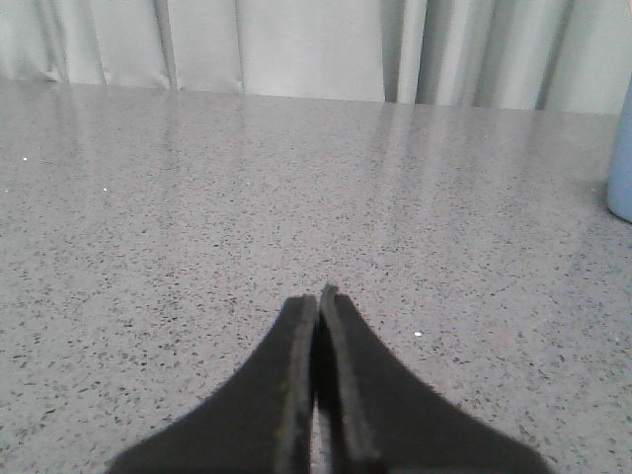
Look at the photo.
Can you tell how far the point at <434, 77> is from the camera? Tell me briefly. 69.0 centimetres, roughly.
How do the point at <570, 118> and the point at <51, 222> compare, which is closer to the camera? Answer in a sentence. The point at <51, 222> is nearer the lens.
Which is more close to camera, the point at <367, 263> or the point at <461, 41>? Answer in a sentence. That's the point at <367, 263>.
